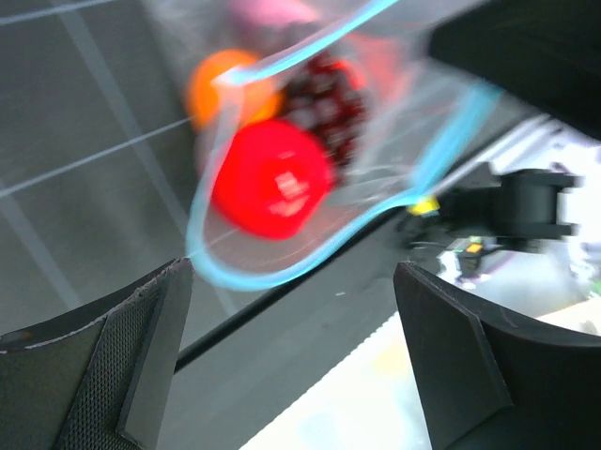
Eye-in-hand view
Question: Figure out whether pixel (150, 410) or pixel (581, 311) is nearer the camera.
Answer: That would be pixel (150, 410).

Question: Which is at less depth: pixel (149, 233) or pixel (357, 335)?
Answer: Pixel (149, 233) is closer.

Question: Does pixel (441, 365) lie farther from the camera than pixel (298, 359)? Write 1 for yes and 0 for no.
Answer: 0

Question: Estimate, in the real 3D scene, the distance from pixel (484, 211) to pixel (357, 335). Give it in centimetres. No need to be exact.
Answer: About 20 cm.

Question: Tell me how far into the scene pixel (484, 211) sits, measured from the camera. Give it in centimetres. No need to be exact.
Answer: Estimated at 42 cm.

